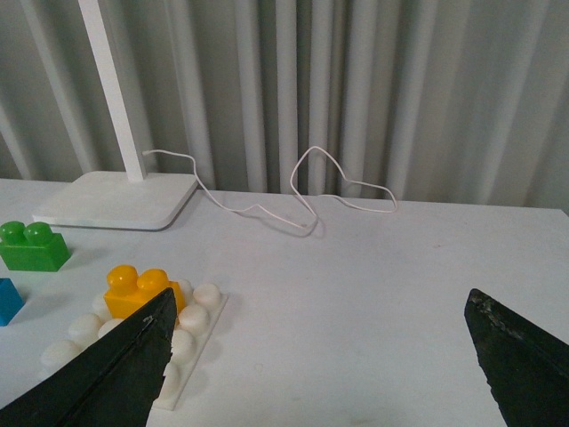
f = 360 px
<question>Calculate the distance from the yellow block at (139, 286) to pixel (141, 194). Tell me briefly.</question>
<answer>Somewhere around 11.4 inches.</answer>
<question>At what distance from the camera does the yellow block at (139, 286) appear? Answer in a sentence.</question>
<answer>The yellow block at (139, 286) sits about 12.1 inches away.</answer>
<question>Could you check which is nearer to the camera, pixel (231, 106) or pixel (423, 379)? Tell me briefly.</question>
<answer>pixel (423, 379)</answer>
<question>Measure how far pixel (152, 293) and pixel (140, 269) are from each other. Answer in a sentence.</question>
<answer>The distance is about 5.4 inches.</answer>
